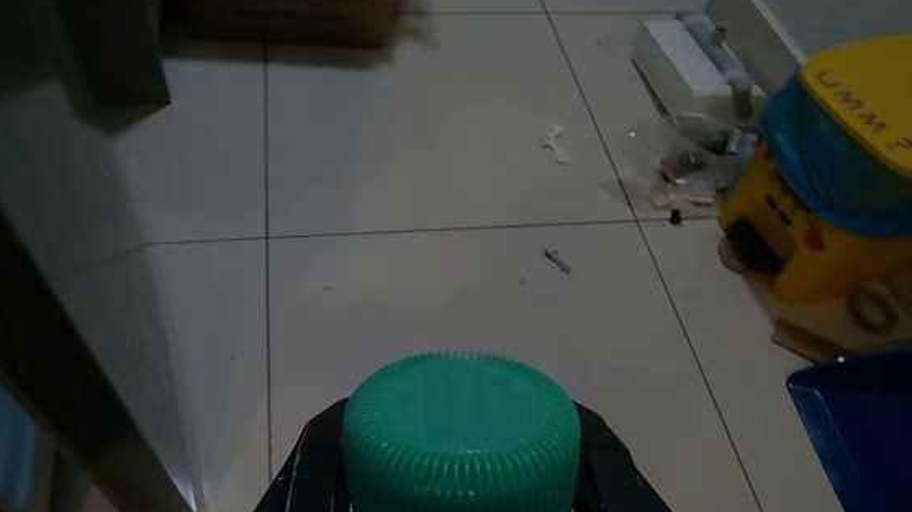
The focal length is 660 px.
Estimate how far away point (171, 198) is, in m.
0.885
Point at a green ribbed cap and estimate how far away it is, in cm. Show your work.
Pixel: (462, 442)
Endpoints: (344, 464), (577, 464)
Apparent span = 577 - 344 = 233 px
Physical span ≈ 2.5 cm
Distance = focal length · physical span / apparent span = 660 · 2.5 / 233 = 7.1 cm
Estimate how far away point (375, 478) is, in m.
0.068
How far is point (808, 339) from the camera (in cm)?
84.1
